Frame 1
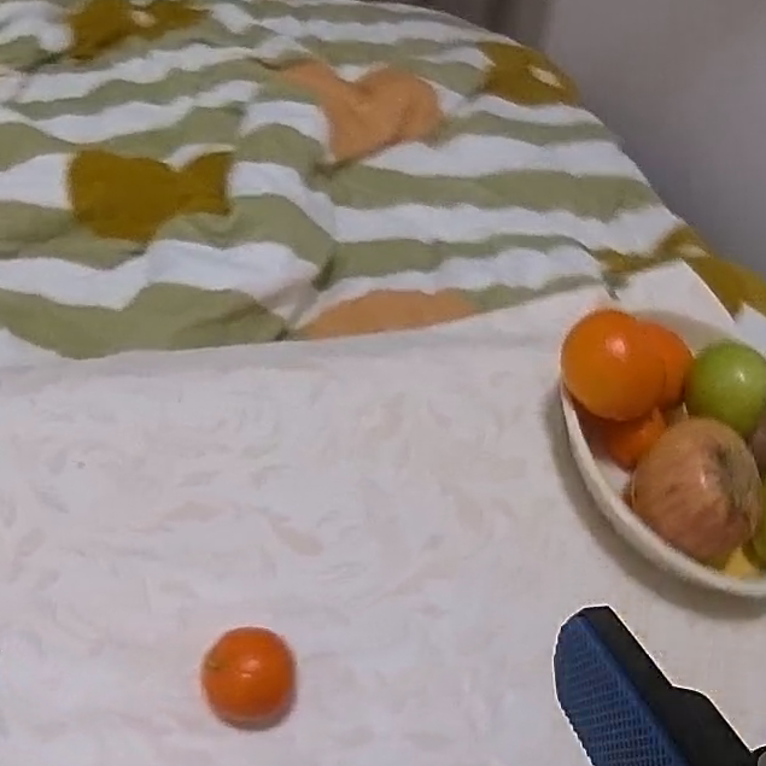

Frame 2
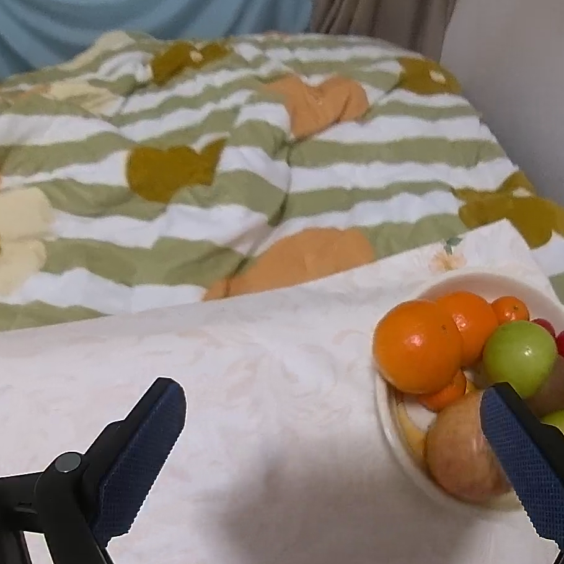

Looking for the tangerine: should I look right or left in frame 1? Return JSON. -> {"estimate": "left"}
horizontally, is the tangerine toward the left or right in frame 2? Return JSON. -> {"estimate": "right"}
